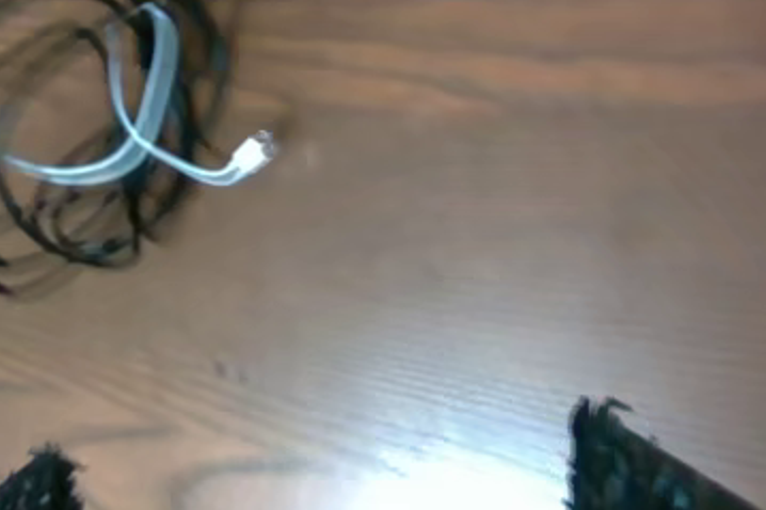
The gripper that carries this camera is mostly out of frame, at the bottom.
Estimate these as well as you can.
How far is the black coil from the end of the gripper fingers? 14.2 in
